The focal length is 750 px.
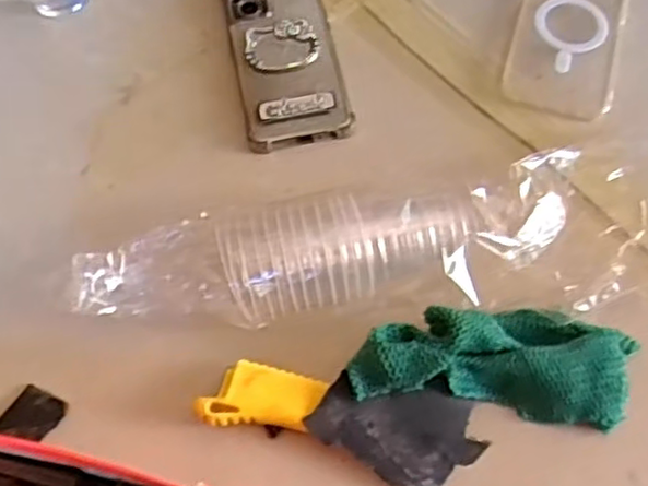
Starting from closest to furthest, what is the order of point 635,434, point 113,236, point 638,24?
point 635,434, point 113,236, point 638,24

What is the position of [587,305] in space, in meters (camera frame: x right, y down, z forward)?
(0.163, 0.039, 0.453)

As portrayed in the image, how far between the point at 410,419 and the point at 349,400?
37mm

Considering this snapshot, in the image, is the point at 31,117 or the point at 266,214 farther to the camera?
the point at 31,117

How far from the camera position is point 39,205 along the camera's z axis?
1.742 ft

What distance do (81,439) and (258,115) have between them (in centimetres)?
23.9

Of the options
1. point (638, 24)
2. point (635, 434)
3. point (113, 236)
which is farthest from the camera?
point (638, 24)

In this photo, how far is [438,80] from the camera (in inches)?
22.25

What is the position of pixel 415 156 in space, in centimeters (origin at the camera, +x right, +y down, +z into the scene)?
(6.6, -6.2, 53.3)

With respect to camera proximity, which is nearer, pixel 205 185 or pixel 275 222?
pixel 275 222

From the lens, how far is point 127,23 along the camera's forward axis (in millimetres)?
606

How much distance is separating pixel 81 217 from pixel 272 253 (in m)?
0.161

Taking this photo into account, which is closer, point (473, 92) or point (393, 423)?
point (393, 423)

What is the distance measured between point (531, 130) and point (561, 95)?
0.043 metres

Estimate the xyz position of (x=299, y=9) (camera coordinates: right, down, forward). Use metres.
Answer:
(-0.018, -0.180, 0.583)

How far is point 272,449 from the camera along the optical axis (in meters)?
0.446

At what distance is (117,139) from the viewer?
553 millimetres

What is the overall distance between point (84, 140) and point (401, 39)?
0.245 metres

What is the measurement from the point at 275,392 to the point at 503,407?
0.135 meters

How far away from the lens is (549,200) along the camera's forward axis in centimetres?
49.5

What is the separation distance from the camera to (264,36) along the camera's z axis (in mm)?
568

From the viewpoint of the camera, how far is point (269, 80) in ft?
1.808

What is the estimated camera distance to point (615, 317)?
45.3cm
